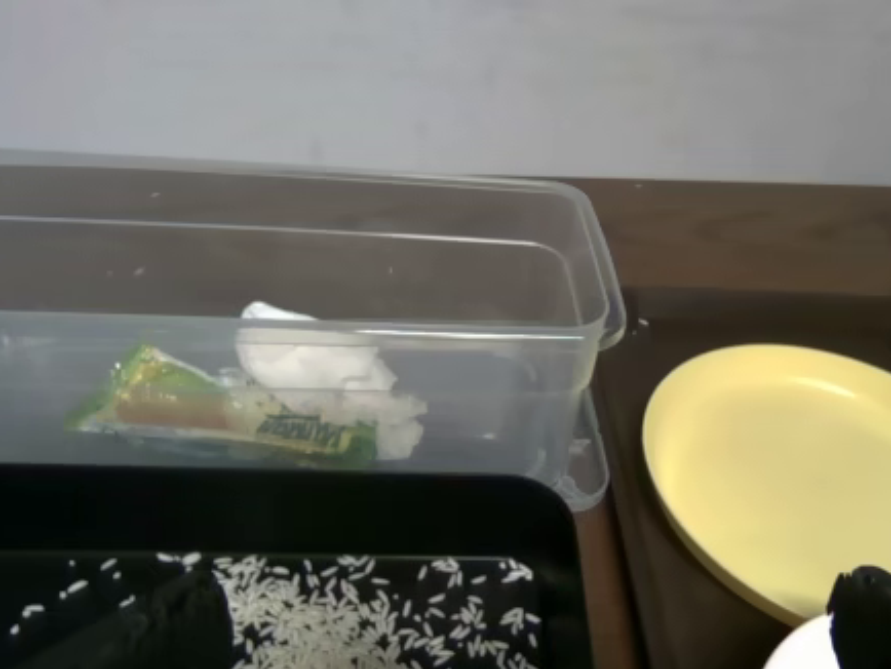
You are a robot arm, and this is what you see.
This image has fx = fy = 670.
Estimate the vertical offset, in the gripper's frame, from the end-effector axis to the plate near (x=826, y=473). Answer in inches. Down: 4.7 inches
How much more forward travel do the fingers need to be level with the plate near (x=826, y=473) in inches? ~8.0 inches
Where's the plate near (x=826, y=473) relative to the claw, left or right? Right
